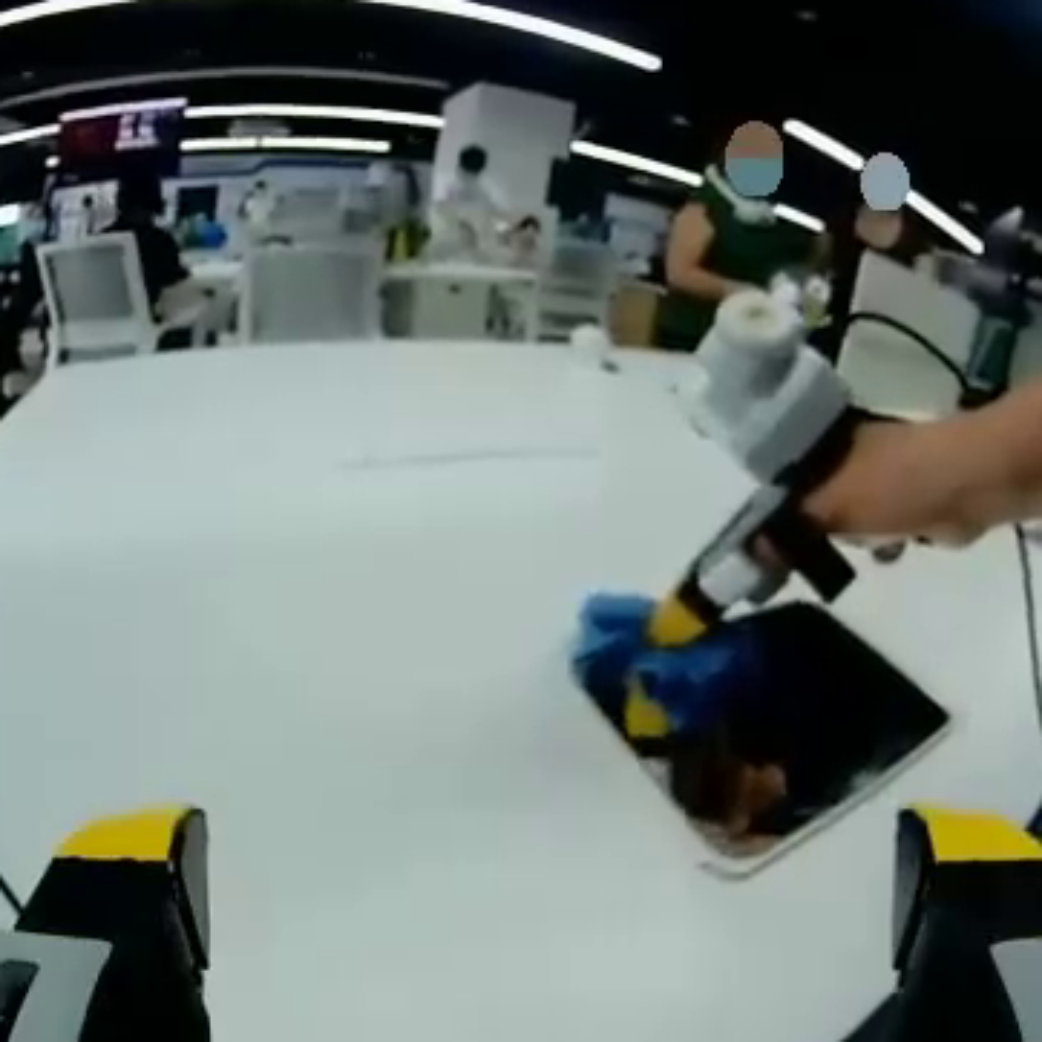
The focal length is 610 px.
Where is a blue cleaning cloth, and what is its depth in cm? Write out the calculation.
Pixel: (689, 677)
Edge pixels: (578, 633), (732, 692)
Size in pixels = sqrt((732 - 578)^2 + (692 - 633)^2) = 165 px
Real size: about 9.5 cm
Depth = focal length * real size / size in pixels = 610 * 9.5 / 165 = 35.1 cm
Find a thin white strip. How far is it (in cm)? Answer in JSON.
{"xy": [620, 50], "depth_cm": 325.8}
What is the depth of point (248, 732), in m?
0.271
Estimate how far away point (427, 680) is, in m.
0.329
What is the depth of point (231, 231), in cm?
431.9
